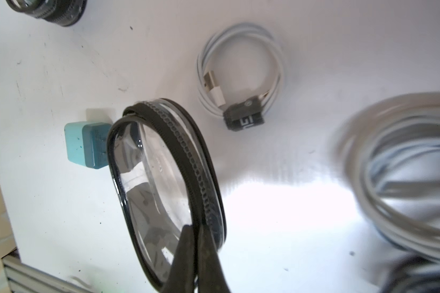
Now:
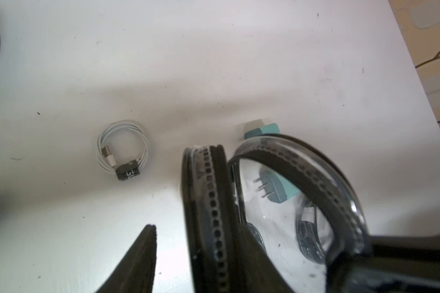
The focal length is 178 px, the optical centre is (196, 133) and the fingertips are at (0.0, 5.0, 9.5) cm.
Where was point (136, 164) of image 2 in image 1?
[258, 106]
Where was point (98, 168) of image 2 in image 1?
[200, 106]
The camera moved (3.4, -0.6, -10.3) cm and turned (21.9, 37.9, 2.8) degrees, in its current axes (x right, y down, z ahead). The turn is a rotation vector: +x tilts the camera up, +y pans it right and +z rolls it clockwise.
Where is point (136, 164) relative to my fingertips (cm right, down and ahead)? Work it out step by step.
In image 1: (258, 106)
Lens distortion: small, but non-square pixels can throw off triangulation
Depth: about 21.4 cm
Right of the camera: about -7.2 cm
Down from the camera: about 3.5 cm
From the fingertips = (right, down, depth) - fingertips = (-7.2, 3.5, 21.4) - (0.0, 5.0, 9.5) = (-7.2, -1.5, 11.9) cm
Between the fingers? no
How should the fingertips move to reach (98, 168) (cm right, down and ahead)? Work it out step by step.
In image 1: (200, 106)
Lens distortion: small
Corrected for the turn = (200, 106) rotated by (-21.9, -37.9, -2.8) degrees = (61, 183)
Parallax in x = 61 - 98 = -37 px
Pixels from centre = 61 - 196 = -135 px
Depth = (focal length * move right - pixels from centre * move ahead) / parallax = (178 * 3.4 - (-135) * (-10.3)) / (-37) = (605.2 - 1390.5) / (-37) = -785.3 / (-37) = 21.2 cm
Right of the camera: about -11.7 cm
Down from the camera: about 3.9 cm
From the fingertips = (right, down, depth) - fingertips = (-11.7, 3.9, 21.2) - (0.0, 5.0, 9.5) = (-11.7, -1.1, 11.7) cm
Between the fingers? no
